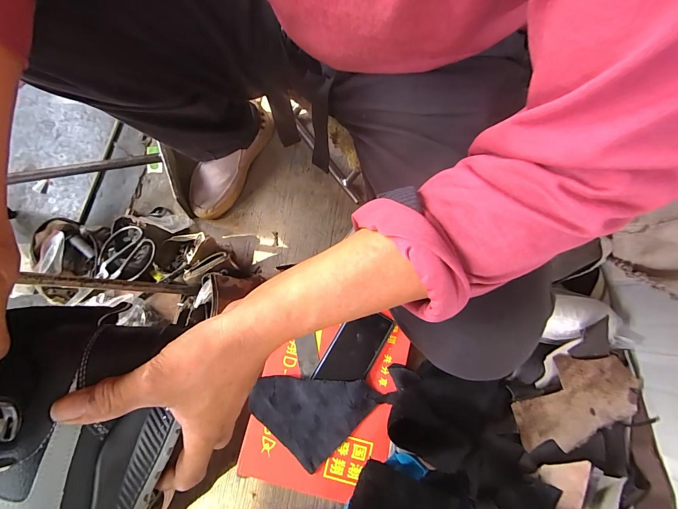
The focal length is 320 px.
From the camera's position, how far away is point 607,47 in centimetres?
12.8

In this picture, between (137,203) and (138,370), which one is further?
(137,203)

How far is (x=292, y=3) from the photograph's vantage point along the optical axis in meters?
0.232

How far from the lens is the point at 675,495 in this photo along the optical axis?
15.09 inches

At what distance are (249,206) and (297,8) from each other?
1.593 feet

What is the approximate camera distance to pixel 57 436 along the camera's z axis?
0.667ft

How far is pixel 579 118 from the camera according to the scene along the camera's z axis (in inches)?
6.01

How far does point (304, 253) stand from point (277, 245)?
2.32 inches

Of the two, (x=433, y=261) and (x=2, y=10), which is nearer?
(x=433, y=261)

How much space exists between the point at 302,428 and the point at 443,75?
48.3 cm

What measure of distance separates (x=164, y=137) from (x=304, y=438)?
1.732ft

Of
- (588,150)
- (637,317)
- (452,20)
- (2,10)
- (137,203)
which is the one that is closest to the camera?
(588,150)

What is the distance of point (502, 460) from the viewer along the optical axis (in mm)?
415

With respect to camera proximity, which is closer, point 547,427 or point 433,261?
point 433,261

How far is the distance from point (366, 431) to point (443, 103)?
44.8 centimetres

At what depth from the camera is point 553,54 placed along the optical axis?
151mm

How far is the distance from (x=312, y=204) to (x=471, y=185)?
0.510 meters

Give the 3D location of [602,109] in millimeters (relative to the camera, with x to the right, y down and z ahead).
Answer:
(118, -65, 145)

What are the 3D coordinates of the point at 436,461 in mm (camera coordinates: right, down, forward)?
(113, 240, 374)

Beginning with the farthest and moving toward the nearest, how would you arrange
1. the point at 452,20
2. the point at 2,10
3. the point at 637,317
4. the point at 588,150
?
the point at 637,317 > the point at 2,10 > the point at 452,20 > the point at 588,150

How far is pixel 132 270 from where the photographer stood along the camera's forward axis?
0.578 meters

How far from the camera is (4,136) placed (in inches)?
9.10

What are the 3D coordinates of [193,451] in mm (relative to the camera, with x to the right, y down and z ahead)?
(-103, 140, 229)
